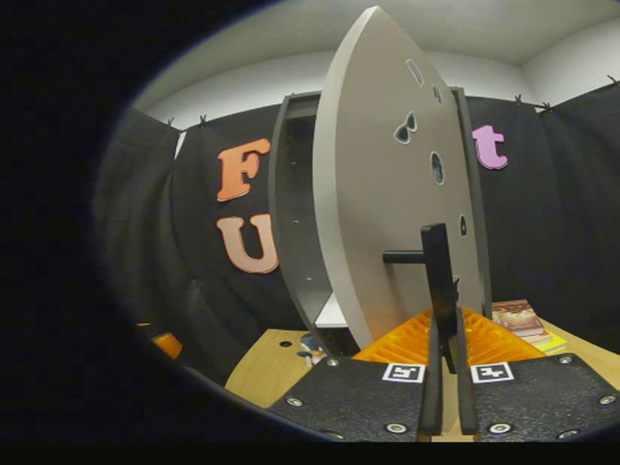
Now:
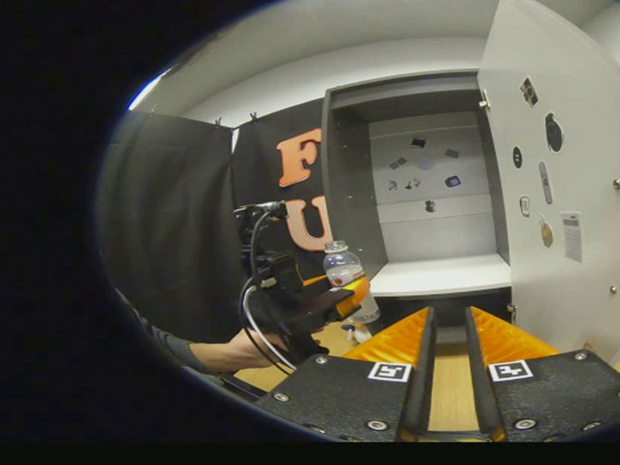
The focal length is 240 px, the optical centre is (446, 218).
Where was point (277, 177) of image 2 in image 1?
[215, 190]
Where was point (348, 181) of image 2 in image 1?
[294, 201]
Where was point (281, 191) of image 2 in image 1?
[219, 206]
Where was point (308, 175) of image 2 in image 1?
[247, 190]
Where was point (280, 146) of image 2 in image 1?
[222, 155]
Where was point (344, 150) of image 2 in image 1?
[293, 167]
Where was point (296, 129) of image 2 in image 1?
[242, 137]
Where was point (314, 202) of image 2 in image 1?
[253, 220]
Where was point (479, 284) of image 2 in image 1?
hidden
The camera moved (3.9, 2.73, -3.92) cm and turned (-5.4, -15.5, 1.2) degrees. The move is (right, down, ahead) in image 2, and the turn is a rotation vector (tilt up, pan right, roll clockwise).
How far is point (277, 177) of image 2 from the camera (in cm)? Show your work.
Same point in image 1: (215, 190)
Lens distortion: too large to triangulate
Depth ≈ 98.1 cm
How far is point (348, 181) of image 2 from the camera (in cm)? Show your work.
Same point in image 1: (294, 201)
Lens distortion: too large to triangulate
Depth ≈ 58.8 cm
